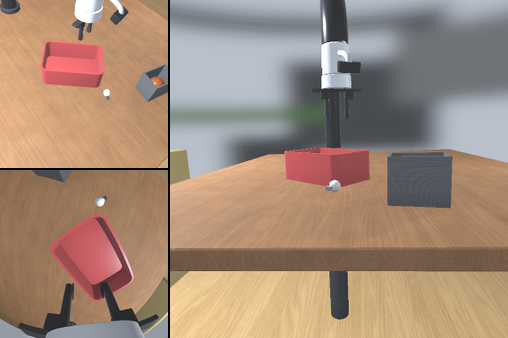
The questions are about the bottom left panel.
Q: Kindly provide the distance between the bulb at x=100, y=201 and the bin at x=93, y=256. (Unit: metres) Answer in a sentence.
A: The bin at x=93, y=256 lies at a distance from the bulb at x=100, y=201 of about 0.166 metres.
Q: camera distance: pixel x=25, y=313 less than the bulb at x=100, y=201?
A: No
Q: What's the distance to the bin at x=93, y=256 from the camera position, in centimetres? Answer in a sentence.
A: The depth of the bin at x=93, y=256 is 28.2 centimetres.
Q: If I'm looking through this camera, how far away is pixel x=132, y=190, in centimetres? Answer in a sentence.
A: The distance from the camera to pixel x=132, y=190 is 21.4 centimetres.
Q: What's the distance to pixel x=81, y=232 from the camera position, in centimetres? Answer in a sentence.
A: From the viewpoint of this photo, pixel x=81, y=232 is 25.5 centimetres away.
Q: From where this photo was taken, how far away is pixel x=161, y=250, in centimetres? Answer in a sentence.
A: The depth of pixel x=161, y=250 is 29.3 centimetres.
